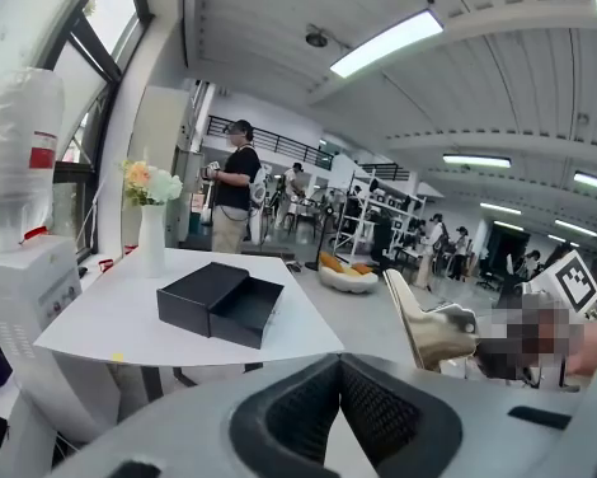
What depth would a depth sensor at the camera report for the black box? 0.44 metres
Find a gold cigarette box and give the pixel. not in view
